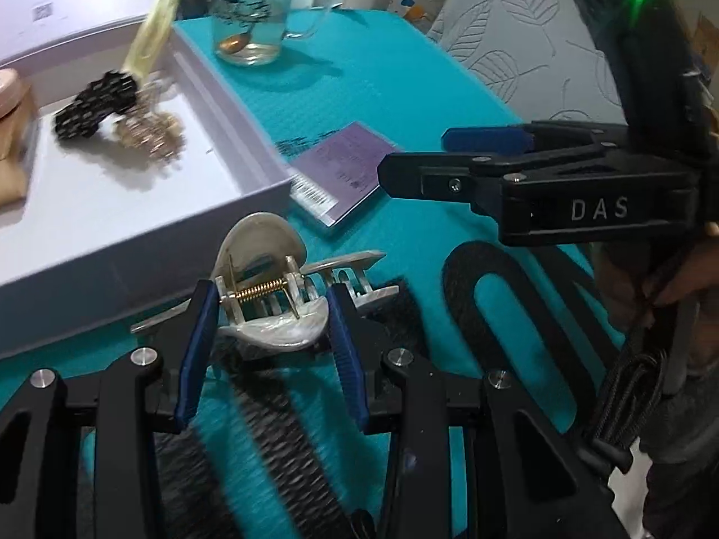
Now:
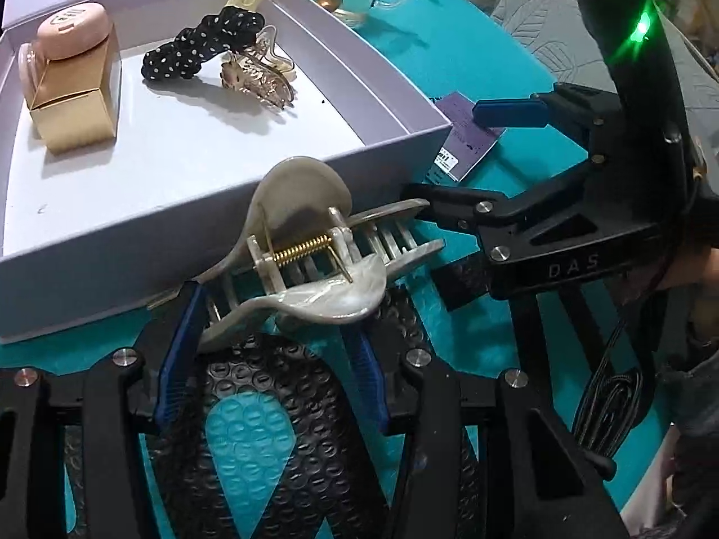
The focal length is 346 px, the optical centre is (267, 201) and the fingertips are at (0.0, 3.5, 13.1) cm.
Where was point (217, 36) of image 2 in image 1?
[103, 99]
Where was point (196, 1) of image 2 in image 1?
[104, 55]
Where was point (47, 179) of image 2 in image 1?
out of view
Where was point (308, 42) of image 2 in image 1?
[195, 93]
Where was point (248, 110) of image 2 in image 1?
[136, 166]
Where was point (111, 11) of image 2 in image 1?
[29, 73]
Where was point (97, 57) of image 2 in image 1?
[10, 124]
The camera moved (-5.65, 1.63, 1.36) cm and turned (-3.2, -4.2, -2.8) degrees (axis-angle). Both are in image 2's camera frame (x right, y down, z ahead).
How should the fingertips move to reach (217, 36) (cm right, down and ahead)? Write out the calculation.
In image 1: (103, 99)
Lens distortion: too large to triangulate
Depth by eye ~ 17.9 cm
Right of the camera ~ -2.9 cm
Down from the camera ~ -9.3 cm
Offset = (right, down, depth) - fingertips = (-2.9, -9.3, 17.9) - (0.0, 3.5, 13.1) = (-2.9, -12.8, 4.8) cm
Between the fingers? no
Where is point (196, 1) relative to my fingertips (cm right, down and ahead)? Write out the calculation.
In image 1: (104, 55)
Lens distortion: too large to triangulate
Depth by eye ~ 24.7 cm
Right of the camera ~ -5.9 cm
Down from the camera ~ -16.5 cm
Offset = (right, down, depth) - fingertips = (-5.9, -16.5, 24.7) - (0.0, 3.5, 13.1) = (-5.9, -20.0, 11.6) cm
Between the fingers? no
